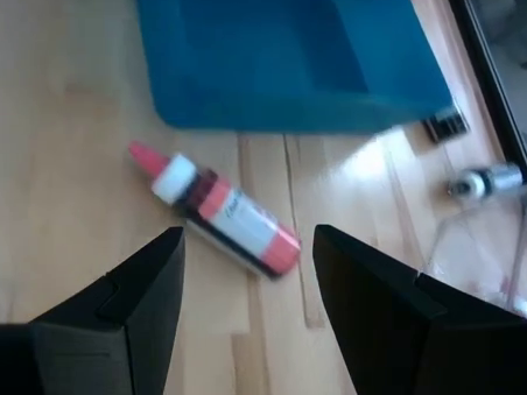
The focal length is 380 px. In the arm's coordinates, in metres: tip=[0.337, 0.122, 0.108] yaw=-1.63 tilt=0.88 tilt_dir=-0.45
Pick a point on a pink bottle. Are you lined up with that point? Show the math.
Pink bottle: at (218, 213)
Going straight down, the gripper lands at: (152, 300)
Gap right in the picture ≈ 0.026 m
Gap up in the picture ≈ 0.046 m
Picture right, in the arm's axes = (cos(yaw), sin(yaw)) = (cos(-1.63), sin(-1.63)) = (-0.059, -0.998)
Picture up, in the arm's axes = (-sin(yaw), cos(yaw)) = (0.998, -0.059)
Move = gap right × picture right + gap up × picture up = 0.026 × (-0.059, -0.998) + 0.046 × (0.998, -0.059) = (0.044, -0.029) m
Target = tip + move = (0.337, 0.122) + (0.044, -0.029) = (0.381, 0.093) m
Length of the move = √(0.044² + (-0.029)²) = 0.053 m
Lined up (within 0.02 m)? 0.053 ≥ 0.02, so no
